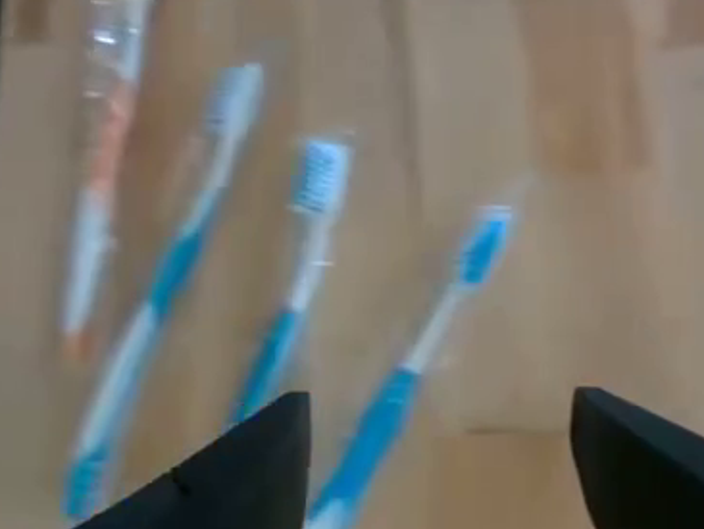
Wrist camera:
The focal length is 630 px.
- TCP lateral offset to the wrapped brushes at (281, 322) (meters): left: 0.052
- end effector to the wrapped brushes at (281, 322) axial (meters): 0.117
